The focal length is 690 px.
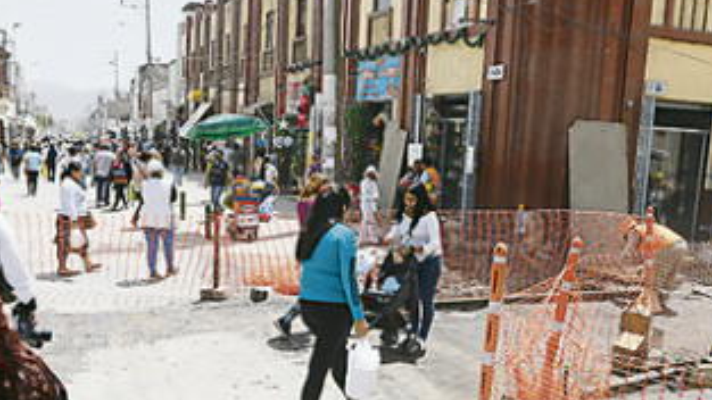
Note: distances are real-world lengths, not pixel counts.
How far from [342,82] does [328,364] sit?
1642 cm

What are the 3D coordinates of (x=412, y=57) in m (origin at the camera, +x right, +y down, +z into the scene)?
(1.36, -3.38, 16.96)

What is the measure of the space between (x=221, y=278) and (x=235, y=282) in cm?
35

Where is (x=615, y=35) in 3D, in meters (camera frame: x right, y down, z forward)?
(5.01, -3.16, 13.72)

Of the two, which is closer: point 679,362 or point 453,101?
point 679,362

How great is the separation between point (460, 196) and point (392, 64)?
4.39 meters

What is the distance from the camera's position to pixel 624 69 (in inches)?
546

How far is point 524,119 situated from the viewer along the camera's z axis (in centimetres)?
1351

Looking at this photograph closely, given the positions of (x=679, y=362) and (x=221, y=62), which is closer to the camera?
(x=679, y=362)

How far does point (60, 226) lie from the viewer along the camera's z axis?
10.3 metres

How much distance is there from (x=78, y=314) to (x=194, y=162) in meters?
30.2

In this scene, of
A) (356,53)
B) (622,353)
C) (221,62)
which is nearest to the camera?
(622,353)

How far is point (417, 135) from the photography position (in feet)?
54.5

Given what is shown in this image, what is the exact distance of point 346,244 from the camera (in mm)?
4775

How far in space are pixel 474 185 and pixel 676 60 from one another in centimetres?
487

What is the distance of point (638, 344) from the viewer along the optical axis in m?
7.24

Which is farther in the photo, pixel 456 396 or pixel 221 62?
pixel 221 62

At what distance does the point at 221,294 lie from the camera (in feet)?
29.8

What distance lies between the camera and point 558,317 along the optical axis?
19.6 feet

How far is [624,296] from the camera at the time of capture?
10630mm

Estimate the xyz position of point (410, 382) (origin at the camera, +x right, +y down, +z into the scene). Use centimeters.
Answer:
(51, 174, 643)

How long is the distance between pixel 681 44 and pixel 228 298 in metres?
10.9

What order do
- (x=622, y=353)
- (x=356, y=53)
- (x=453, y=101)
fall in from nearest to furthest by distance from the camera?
(x=622, y=353), (x=453, y=101), (x=356, y=53)
